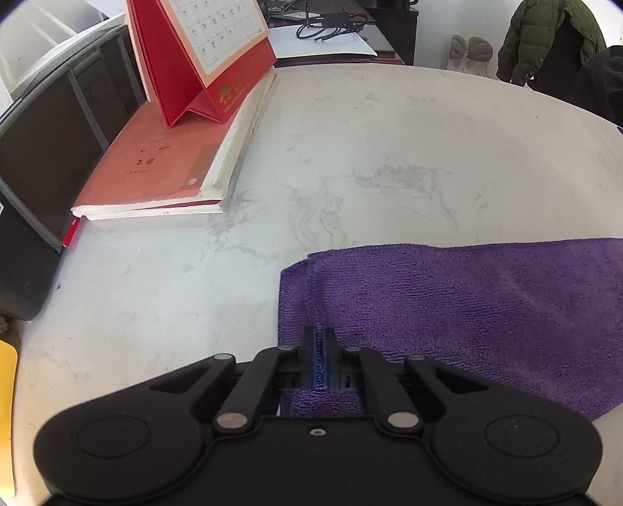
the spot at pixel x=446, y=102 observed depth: 30cm.
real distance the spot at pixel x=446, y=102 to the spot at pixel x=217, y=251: 32cm.
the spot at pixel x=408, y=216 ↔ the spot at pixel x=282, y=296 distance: 11cm.
